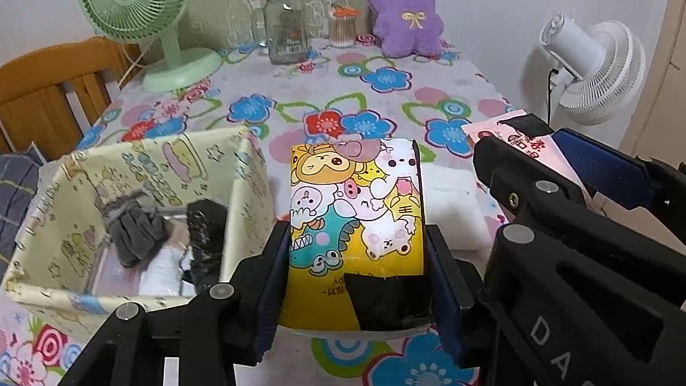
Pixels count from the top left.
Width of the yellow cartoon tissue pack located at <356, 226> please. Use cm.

4.5 centimetres, roughly.

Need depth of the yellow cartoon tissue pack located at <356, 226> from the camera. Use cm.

It's about 10.4 centimetres away.

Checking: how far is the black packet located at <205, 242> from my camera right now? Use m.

Maybe 0.226 metres.

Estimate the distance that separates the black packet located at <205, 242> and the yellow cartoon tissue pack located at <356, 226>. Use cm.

About 17.5 centimetres, straight-line.

